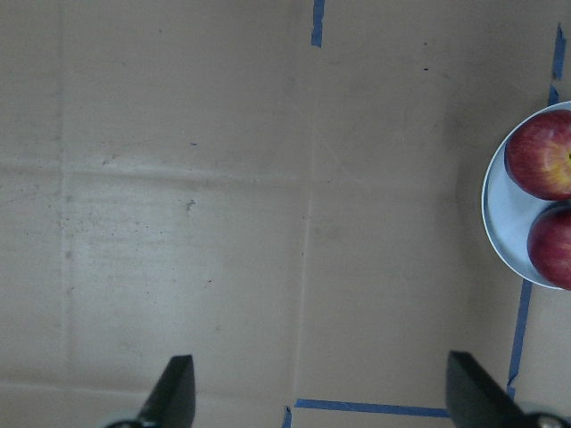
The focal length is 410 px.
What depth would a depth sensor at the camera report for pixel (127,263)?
Its depth is about 43.2 cm.
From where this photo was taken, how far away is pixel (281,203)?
I'd say 42.2 cm.
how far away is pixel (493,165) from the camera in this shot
It's about 40.2 cm away.
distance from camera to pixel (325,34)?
It's roughly 39.8 cm from the lens.
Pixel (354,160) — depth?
41.5 cm.
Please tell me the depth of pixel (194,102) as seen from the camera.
About 40.9 cm from the camera.
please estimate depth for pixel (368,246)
It's 42.7 cm away.
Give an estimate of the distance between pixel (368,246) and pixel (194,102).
Approximately 22.7 cm.
